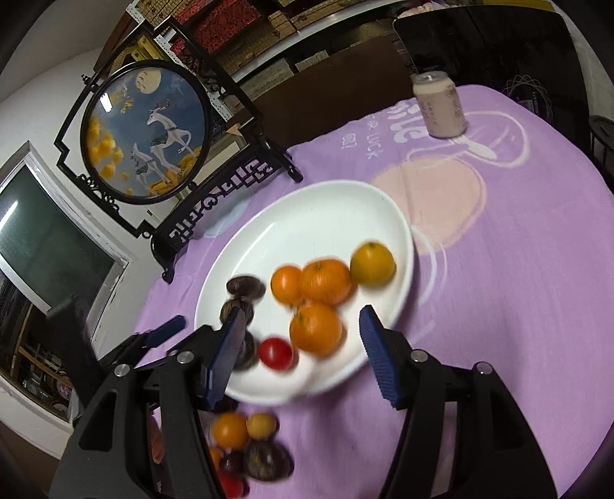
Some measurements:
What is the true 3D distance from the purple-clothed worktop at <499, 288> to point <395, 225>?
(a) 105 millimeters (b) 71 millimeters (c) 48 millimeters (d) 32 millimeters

(a) 105 millimeters

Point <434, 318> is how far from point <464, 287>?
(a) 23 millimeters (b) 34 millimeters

(b) 34 millimeters

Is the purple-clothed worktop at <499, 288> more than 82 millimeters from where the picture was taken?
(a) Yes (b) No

(a) Yes

